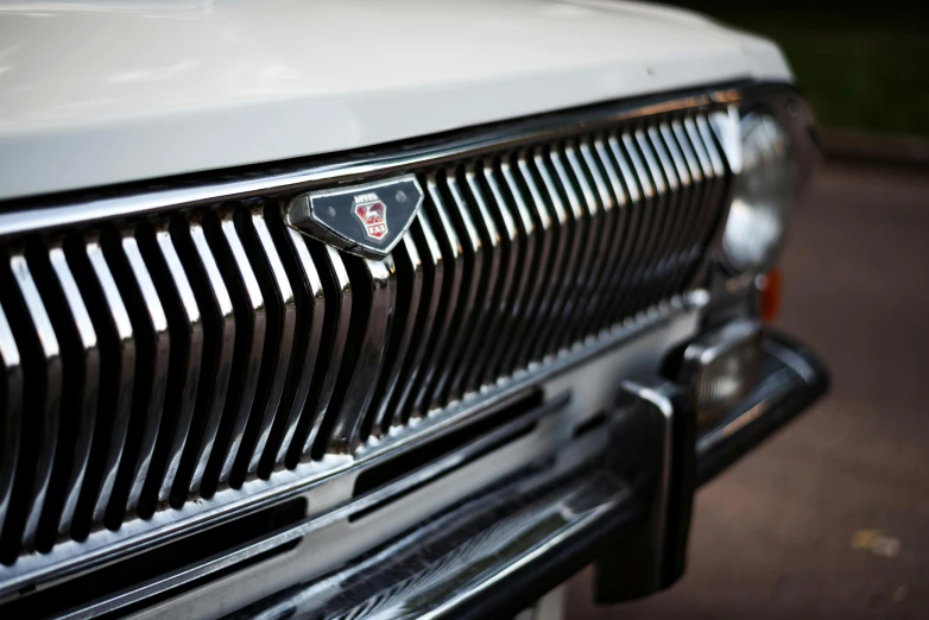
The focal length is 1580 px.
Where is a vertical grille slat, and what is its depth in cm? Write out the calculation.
Location: (71, 388)
Edge pixels: (59, 239), (69, 529)
Span in the image = √((69 - 59)² + (529 - 239)²) = 290 px
Real span ≈ 21.7 cm
Distance = focal length × real span / span in the image = 1580 × 21.7 / 290 = 118.2 cm
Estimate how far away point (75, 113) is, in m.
1.167
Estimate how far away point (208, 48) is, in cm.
127.4
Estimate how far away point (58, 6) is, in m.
1.269
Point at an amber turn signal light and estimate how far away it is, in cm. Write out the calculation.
Location: (769, 295)
Edge pixels: (768, 322), (772, 269)
Span in the image = √((772 - 768)² + (322 - 269)²) = 53 px
Real span ≈ 6.6 cm
Distance = focal length × real span / span in the image = 1580 × 6.6 / 53 = 196.8 cm
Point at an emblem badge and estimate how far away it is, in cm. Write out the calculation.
Location: (359, 215)
Edge pixels: (288, 222), (421, 206)
Span in the image = √((421 - 288)² + (222 - 206)²) = 134 px
Real span ≈ 11.1 cm
Distance = focal length × real span / span in the image = 1580 × 11.1 / 134 = 130.9 cm
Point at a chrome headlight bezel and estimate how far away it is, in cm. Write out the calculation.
Location: (763, 175)
Edge pixels: (744, 274), (779, 89)
Span in the image = √((779 - 744)² + (274 - 89)²) = 188 px
Real span ≈ 21.1 cm
Distance = focal length × real span / span in the image = 1580 × 21.1 / 188 = 177.3 cm
